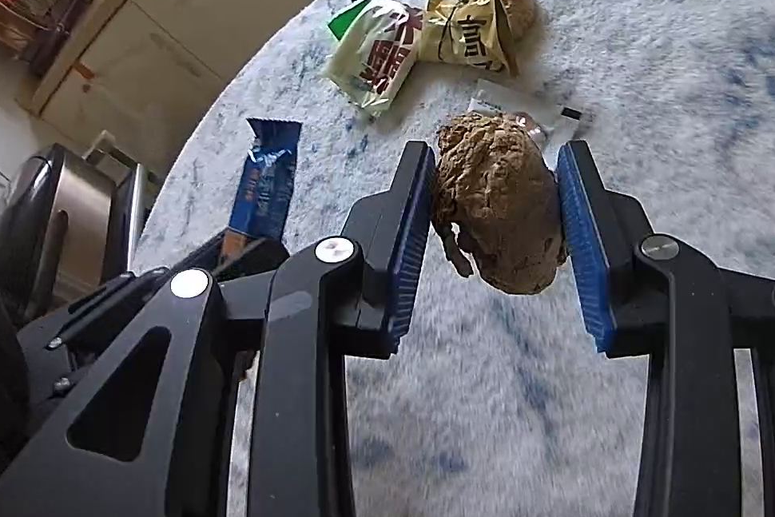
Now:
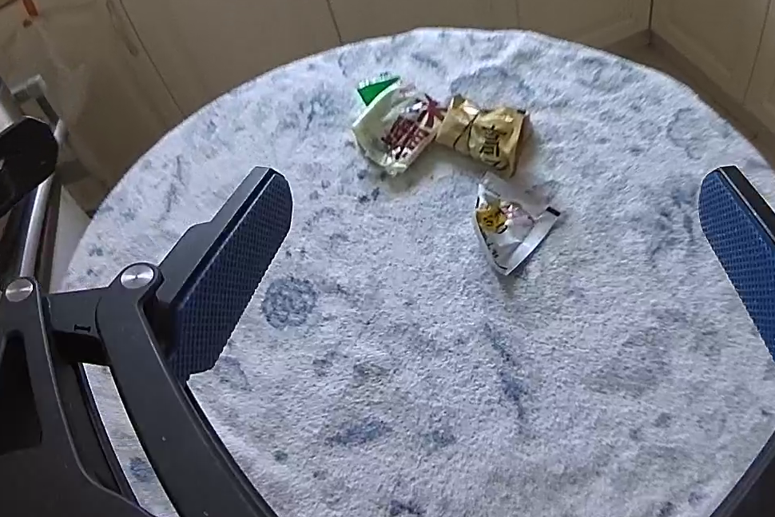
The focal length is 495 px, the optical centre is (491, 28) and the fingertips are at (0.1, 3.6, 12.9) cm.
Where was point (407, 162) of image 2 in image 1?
[389, 95]
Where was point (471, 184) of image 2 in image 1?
[466, 102]
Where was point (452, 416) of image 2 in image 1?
[461, 434]
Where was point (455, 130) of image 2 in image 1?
[434, 37]
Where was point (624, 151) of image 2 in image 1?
[662, 1]
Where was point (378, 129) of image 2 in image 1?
[354, 65]
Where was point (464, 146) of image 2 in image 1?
[450, 54]
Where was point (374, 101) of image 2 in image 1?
[345, 33]
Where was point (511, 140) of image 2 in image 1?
[492, 28]
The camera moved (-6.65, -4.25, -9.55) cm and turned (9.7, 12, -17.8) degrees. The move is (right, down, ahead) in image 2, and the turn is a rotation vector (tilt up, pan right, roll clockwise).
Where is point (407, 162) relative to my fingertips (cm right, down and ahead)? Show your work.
Same point in image 1: (389, 95)
Lens distortion: small
Without the rotation = (389, 95) rotated by (-9.7, -12, 17.8) degrees = (238, 134)
Parallax in x = 238 − 407 = -169 px
Pixels from centre = 238 − 491 = -253 px
Depth = (focal length × move right − pixels from centre × move ahead) / parallax = (495 × (-6.65) − (-253) × (-9.55)) / (-169) = (-3291.75 − 2416.15) / (-169) = -5707.9 / (-169) = 33.8 cm
Right of the camera ≈ -6.0 cm
Down from the camera ≈ 9.5 cm
From the fingertips = (right, down, depth) − fingertips = (-6.0, 9.5, 33.8) − (0.1, 3.6, 12.9) = (-6.1, 5.9, 20.9) cm
Would closing now pinch that exact spot? no
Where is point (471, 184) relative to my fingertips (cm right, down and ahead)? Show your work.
Same point in image 1: (466, 102)
Lens distortion: small
Without the rotation = (466, 102) rotated by (-9.7, -12, 17.8) degrees = (320, 165)
Parallax in x = 320 − 471 = -151 px
Pixels from centre = 320 − 491 = -171 px
Depth = (focal length × move right − pixels from centre × move ahead) / parallax = (495 × (-6.65) − (-171) × (-9.55)) / (-151) = (-3291.75 − 1633.05) / (-151) = -4924.8 / (-151) = 32.6 cm
Right of the camera ≈ -1.3 cm
Down from the camera ≈ 10.7 cm
From the fingertips = (right, down, depth) − fingertips = (-1.3, 10.7, 32.6) − (0.1, 3.6, 12.9) = (-1.4, 7.1, 19.7) cm
Would closing now pinch that exact spot? no
